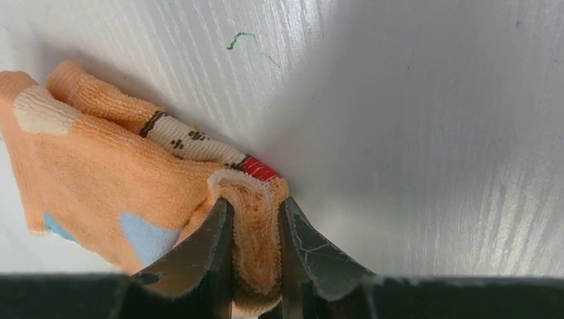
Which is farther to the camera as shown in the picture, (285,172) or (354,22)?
(285,172)

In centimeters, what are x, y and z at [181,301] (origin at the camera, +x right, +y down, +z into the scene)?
(-1.1, 1.6, 4.2)

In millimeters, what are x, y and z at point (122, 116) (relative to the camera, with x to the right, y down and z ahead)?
(-62, -17, 147)

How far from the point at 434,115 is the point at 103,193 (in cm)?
13.9

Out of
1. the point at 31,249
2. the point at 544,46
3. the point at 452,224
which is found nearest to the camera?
the point at 544,46

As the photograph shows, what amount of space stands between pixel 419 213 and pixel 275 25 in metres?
0.08

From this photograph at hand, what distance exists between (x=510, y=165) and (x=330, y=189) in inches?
2.28

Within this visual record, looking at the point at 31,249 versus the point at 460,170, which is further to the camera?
the point at 31,249

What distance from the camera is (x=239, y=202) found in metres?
0.14

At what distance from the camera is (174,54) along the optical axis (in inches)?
5.19

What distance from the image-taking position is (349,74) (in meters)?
0.12

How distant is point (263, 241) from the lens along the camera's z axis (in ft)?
0.45

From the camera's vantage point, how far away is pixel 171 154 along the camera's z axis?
15.0 cm

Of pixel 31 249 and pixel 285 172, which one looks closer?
pixel 285 172

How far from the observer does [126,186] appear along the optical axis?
0.518ft

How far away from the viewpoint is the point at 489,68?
0.335ft

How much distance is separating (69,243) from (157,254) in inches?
5.18

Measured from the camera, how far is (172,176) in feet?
0.48

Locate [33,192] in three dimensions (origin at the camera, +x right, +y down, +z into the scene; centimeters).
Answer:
(-12.9, 1.7, 19.5)

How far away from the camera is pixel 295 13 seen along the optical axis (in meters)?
0.11

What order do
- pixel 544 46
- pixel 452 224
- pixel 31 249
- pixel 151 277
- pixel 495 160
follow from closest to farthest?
pixel 151 277, pixel 544 46, pixel 495 160, pixel 452 224, pixel 31 249

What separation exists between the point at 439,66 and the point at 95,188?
5.76 inches

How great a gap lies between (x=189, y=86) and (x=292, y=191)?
56mm
